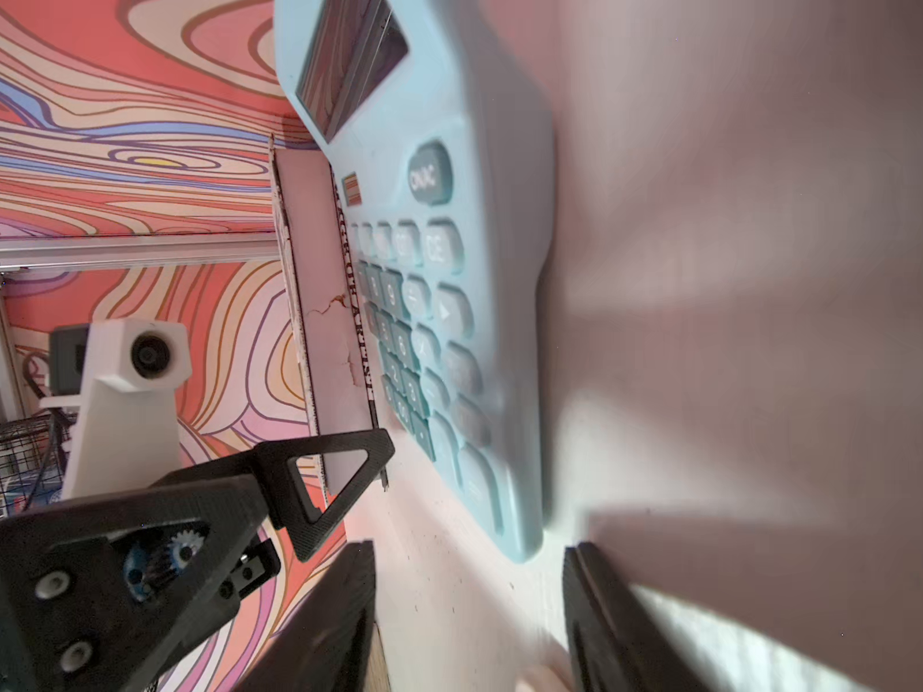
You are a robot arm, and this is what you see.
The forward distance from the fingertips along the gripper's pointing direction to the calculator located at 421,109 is 3 centimetres.
